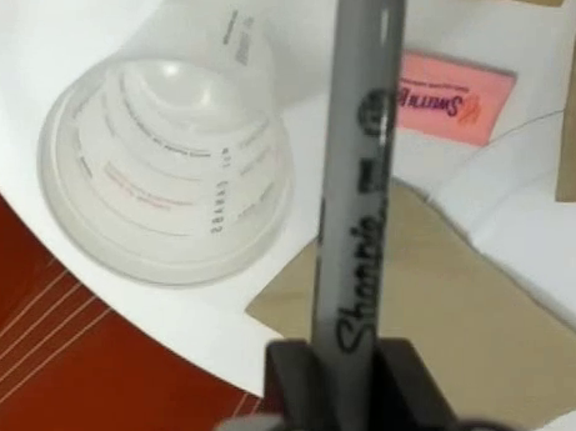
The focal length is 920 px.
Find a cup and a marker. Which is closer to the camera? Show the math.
Cup: at (166, 149), depth ≈ 41.4 cm
Marker: at (366, 68), depth ≈ 14.5 cm
Comparison: 14.5 < 41.4
Closer to the camera: marker
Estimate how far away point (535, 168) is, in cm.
41.6
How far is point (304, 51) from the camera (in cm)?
40.4
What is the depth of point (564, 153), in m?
0.408
